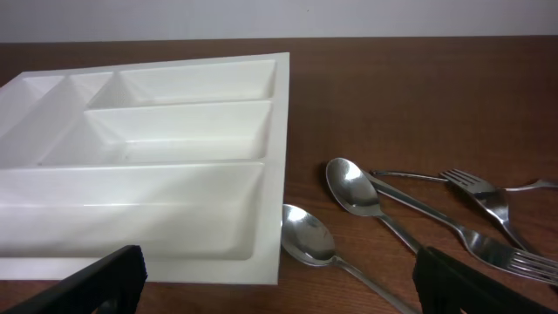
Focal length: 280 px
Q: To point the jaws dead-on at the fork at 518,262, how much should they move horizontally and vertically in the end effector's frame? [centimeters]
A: Shift 19.2 cm to the right and 9.8 cm down.
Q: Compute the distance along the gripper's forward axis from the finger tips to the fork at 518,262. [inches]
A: Roughly 3.8 in.
